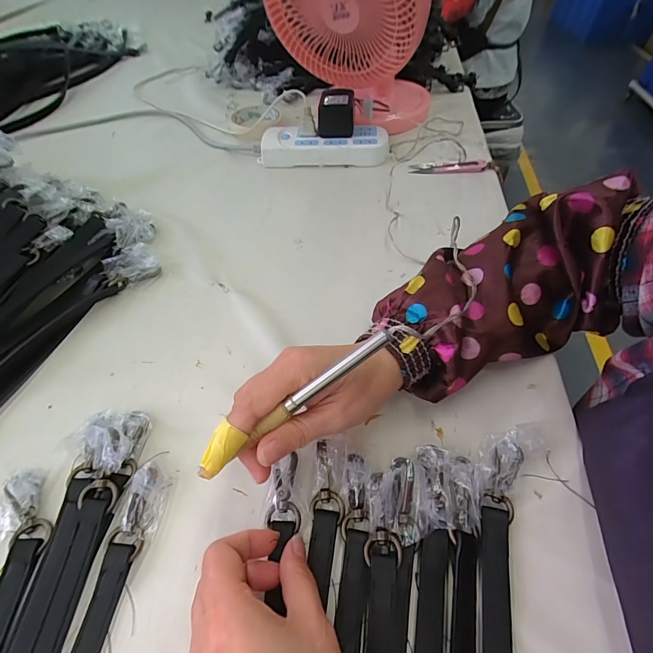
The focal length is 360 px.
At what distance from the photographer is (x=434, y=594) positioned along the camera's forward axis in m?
0.214

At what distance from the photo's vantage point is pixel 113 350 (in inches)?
13.10

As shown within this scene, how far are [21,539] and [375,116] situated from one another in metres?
0.632

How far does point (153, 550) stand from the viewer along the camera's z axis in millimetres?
233

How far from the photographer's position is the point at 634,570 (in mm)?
191

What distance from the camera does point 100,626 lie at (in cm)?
21.0

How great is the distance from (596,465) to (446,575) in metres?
0.129

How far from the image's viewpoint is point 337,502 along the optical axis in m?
0.245

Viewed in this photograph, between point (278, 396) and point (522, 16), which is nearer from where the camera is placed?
point (278, 396)

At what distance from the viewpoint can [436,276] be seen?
0.876 feet

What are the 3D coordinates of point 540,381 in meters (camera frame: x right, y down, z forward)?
(0.176, 0.045, 0.296)

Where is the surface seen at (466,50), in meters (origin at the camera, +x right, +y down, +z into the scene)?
(0.393, -0.772, 1.007)

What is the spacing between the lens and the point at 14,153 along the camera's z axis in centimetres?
43.2

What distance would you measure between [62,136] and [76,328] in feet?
1.516

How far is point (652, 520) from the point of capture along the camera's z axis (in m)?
0.187

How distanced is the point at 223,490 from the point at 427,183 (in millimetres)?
445

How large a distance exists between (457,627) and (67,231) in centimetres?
47.7

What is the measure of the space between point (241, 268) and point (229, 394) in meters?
0.155

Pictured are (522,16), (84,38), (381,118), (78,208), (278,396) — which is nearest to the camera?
(278,396)

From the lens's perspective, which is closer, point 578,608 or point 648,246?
point 578,608

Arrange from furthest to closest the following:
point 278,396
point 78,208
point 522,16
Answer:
1. point 522,16
2. point 78,208
3. point 278,396

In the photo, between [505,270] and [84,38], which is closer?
[505,270]

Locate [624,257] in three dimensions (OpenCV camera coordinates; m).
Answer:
(0.215, -0.050, 0.260)
